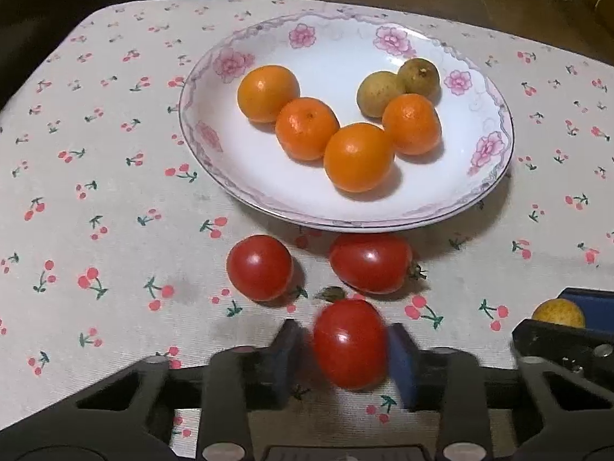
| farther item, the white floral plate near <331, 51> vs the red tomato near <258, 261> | white floral plate |
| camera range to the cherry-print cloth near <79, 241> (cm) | 18.1 |
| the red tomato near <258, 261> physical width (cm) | 2.7 |
